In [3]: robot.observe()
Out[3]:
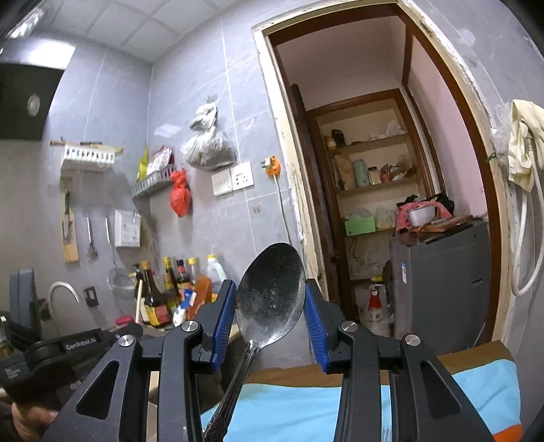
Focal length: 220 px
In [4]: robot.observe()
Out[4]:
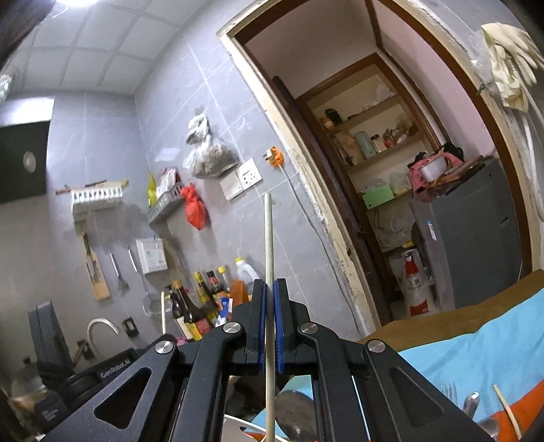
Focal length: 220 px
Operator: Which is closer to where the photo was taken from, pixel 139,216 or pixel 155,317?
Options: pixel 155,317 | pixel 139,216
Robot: pixel 155,317
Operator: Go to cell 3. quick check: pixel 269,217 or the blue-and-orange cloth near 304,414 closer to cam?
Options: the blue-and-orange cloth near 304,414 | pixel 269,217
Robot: the blue-and-orange cloth near 304,414
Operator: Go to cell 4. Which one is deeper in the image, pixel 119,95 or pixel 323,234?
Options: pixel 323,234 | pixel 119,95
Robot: pixel 119,95
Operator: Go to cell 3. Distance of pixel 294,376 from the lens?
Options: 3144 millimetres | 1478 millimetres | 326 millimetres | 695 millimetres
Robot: 326 millimetres
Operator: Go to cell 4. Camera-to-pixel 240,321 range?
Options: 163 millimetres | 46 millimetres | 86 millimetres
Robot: 86 millimetres
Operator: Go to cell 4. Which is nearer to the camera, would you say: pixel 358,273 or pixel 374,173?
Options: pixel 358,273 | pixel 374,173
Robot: pixel 358,273
